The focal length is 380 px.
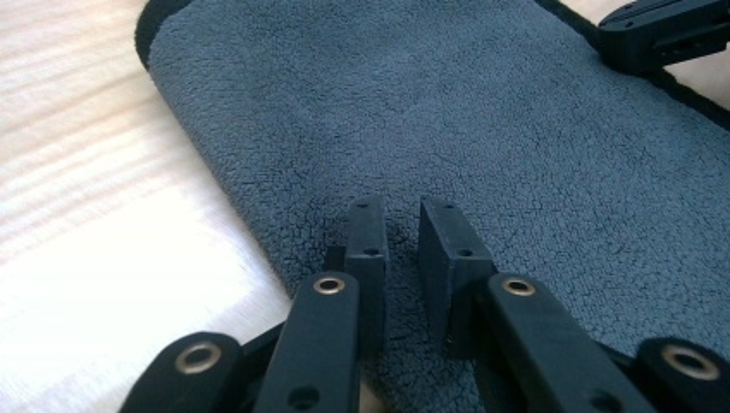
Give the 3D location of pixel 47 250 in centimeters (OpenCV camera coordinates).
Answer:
(-9.0, 1.2, 10.4)

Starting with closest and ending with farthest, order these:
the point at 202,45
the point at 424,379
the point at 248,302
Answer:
the point at 424,379 < the point at 248,302 < the point at 202,45

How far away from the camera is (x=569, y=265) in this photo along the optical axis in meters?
0.10

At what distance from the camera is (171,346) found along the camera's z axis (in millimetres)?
58

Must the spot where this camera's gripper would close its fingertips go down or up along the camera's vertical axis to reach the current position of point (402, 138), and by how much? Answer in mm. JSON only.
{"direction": "up", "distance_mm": 30}

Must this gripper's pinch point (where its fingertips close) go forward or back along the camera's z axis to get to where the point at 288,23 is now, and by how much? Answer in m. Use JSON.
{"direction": "forward", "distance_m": 0.035}

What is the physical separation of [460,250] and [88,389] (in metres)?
0.09

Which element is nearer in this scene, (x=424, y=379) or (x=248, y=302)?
(x=424, y=379)

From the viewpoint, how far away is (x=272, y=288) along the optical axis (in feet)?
0.33

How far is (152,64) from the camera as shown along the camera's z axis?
4.87 inches

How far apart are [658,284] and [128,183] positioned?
15.8 centimetres

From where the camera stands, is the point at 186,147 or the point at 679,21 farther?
the point at 679,21

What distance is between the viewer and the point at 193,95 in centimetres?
11.6

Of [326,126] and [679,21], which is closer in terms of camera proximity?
[326,126]

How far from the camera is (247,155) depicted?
0.10 meters

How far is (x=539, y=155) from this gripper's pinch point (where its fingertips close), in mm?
56

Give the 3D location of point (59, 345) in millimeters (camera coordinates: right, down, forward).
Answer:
(-77, 35, 93)

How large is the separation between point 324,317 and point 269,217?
0.04 m

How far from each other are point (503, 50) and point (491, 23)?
0.02 metres

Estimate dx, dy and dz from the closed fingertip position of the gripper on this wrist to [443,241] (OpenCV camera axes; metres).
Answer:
(0.007, 0.000, -0.035)

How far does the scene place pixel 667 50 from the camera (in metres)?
0.15

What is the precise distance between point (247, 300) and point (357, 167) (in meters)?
0.05

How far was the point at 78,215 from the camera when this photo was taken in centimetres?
11.1

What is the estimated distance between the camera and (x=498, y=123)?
0.13 metres

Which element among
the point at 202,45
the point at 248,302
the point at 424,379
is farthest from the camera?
the point at 202,45

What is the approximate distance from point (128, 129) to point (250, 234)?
63mm

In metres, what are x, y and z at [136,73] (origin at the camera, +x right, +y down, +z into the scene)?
(-0.086, -0.050, 0.139)
